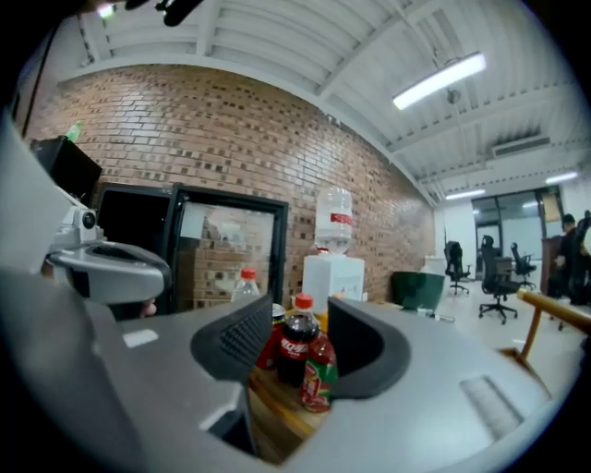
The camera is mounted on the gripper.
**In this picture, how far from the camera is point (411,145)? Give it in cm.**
177.6 centimeters

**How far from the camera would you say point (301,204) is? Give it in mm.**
1043 millimeters

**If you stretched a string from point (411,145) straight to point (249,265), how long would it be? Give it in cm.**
298.3 centimeters

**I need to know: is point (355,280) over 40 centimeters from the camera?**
yes

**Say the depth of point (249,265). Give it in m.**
0.427 meters

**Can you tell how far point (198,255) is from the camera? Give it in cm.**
36.7 centimeters

